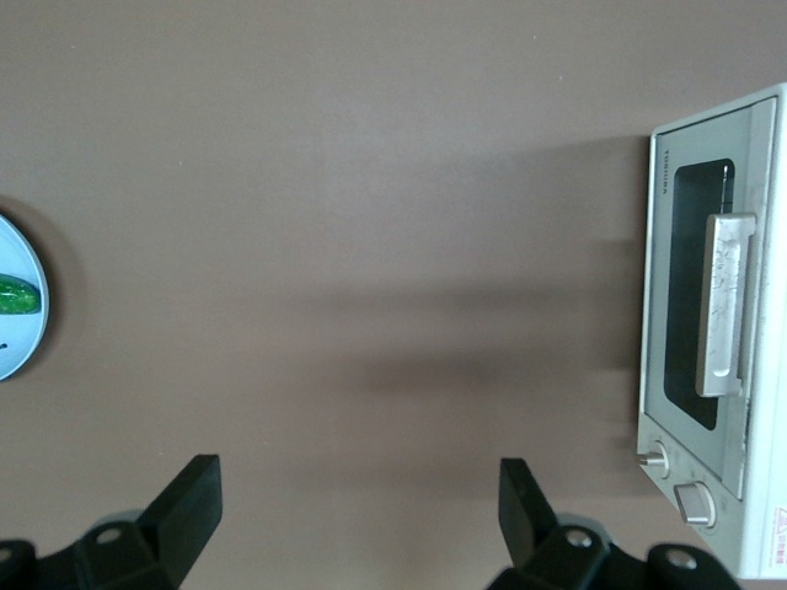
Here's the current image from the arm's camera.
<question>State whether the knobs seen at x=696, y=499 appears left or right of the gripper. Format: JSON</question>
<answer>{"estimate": "right"}</answer>
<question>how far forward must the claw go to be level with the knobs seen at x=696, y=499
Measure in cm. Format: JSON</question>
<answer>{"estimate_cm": 23.2}</answer>
